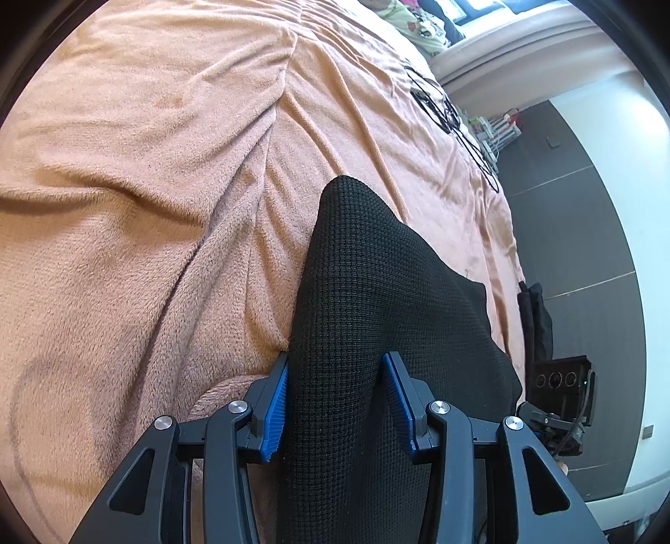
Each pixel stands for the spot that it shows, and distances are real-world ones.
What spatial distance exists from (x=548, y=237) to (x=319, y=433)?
1694mm

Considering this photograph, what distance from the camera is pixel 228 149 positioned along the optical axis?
0.12 m

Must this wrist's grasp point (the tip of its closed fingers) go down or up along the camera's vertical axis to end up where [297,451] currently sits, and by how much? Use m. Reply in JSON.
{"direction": "down", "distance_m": 0.028}

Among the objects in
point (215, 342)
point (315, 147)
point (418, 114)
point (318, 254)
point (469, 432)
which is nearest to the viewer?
point (469, 432)

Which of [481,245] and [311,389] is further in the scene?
[481,245]

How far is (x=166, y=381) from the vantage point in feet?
0.23

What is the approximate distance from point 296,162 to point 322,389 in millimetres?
136

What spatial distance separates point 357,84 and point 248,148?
0.20 metres

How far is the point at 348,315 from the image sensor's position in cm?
10.7

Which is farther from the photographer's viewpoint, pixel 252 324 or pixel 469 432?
pixel 252 324

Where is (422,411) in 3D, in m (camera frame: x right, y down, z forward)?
(0.028, 0.040, 0.074)

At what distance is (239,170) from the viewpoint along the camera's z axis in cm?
12.0

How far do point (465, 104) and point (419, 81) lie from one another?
44.46 inches

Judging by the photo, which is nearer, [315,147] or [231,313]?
[231,313]

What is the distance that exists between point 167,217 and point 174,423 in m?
0.08

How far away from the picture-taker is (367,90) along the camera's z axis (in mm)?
235

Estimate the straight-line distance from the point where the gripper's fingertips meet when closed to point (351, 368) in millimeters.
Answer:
30

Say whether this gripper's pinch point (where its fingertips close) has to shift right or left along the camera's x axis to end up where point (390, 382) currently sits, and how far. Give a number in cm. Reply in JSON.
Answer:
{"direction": "right", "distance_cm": 2.3}

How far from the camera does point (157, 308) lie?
0.255 feet

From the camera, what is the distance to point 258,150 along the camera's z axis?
0.14 metres

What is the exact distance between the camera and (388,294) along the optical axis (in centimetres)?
12.6

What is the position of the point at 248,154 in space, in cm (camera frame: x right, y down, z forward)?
(-5.0, -7.8, 12.8)

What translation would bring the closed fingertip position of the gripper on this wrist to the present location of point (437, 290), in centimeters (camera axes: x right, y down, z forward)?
(6.7, -3.4, 3.1)

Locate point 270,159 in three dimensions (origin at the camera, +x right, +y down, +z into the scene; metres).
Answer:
(-0.040, -0.080, 0.140)

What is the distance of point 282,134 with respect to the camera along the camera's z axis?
15.3 cm

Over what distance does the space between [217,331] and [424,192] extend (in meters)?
0.27

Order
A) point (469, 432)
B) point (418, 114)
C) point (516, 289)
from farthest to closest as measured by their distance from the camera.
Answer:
point (516, 289)
point (418, 114)
point (469, 432)
